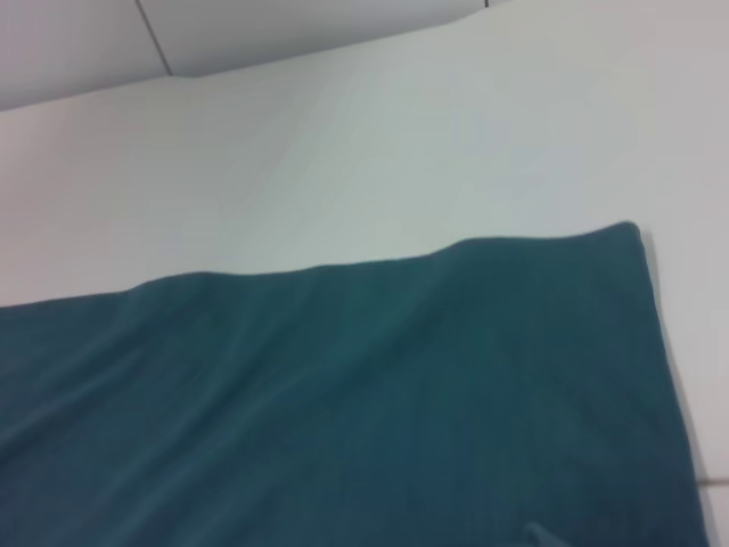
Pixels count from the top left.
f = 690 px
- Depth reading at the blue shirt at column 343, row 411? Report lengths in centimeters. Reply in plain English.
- From where the picture was taken, the blue shirt at column 343, row 411 is about 38.2 cm away.
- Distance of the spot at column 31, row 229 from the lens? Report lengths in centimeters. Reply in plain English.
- In this image, the depth of the spot at column 31, row 229 is roughly 66.0 cm.
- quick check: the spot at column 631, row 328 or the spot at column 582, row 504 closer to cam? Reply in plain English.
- Between the spot at column 631, row 328 and the spot at column 582, row 504, the lens is nearest to the spot at column 582, row 504.
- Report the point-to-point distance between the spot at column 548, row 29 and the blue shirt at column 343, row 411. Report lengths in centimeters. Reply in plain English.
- In the real scene, the spot at column 548, row 29 and the blue shirt at column 343, row 411 are separated by 48.8 cm, point to point.
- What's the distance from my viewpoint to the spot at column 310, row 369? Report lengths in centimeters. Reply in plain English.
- The camera's distance to the spot at column 310, row 369 comes out to 41.3 cm.
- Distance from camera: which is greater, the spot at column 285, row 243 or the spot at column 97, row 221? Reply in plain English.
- Between the spot at column 97, row 221 and the spot at column 285, row 243, the one that lies farther from the camera is the spot at column 97, row 221.
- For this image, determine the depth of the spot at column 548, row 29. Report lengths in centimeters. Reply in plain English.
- As far as I can tell, the spot at column 548, row 29 is 69.4 cm from the camera.
